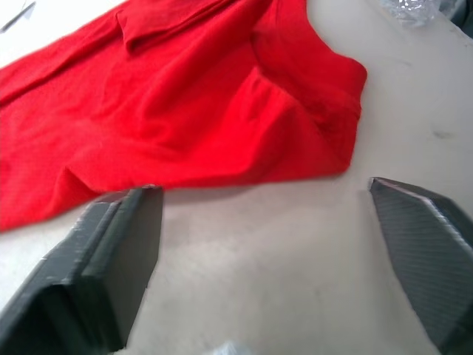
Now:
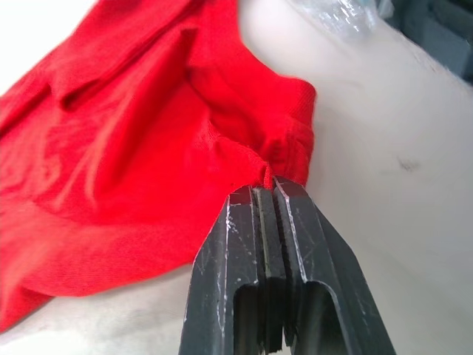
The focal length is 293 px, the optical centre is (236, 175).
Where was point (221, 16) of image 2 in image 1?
out of view
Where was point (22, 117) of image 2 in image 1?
[90, 52]
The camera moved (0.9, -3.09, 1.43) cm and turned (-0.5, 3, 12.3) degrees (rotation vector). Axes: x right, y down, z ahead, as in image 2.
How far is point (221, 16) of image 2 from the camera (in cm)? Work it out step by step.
In image 1: out of view, so can't triangulate
Depth: about 17.0 cm
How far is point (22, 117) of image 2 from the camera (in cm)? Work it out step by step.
In image 1: (90, 52)
Lens distortion: small
Corrected for the turn = (90, 52) rotated by (0.5, -3, -12.3) degrees = (46, 82)
Parallax in y = 82 - 117 = -35 px
Pixels from centre = 82 - 175 = -93 px
Depth = (focal length * move down - pixels from centre * move ahead) / parallax = (293 * (-3.09) - (-93) * 1.43) / (-35) = (-905.37 - (-132.99)) / (-35) = -772.38 / (-35) = 22.1 cm
